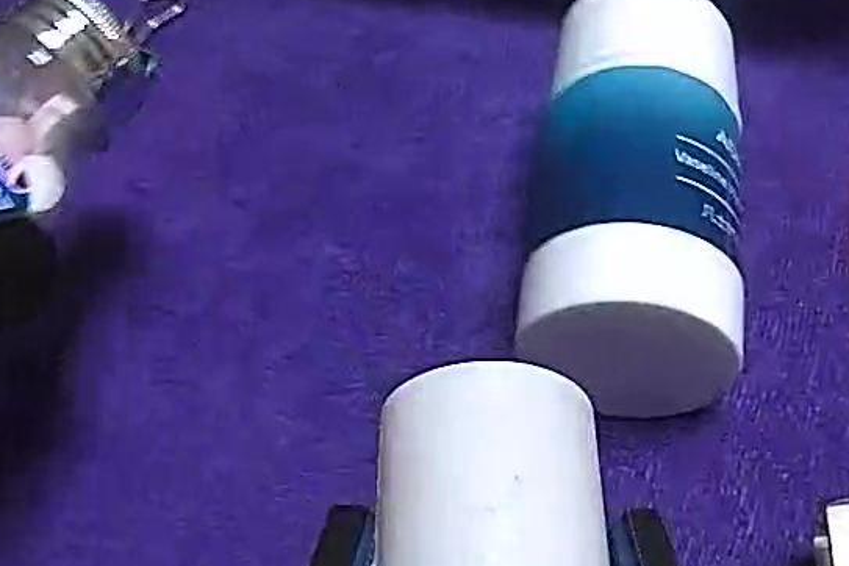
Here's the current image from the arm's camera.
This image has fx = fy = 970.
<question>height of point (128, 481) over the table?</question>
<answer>about 0 millimetres</answer>
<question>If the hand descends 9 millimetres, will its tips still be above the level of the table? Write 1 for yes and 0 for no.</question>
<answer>1</answer>
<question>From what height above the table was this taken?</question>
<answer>about 145 millimetres</answer>
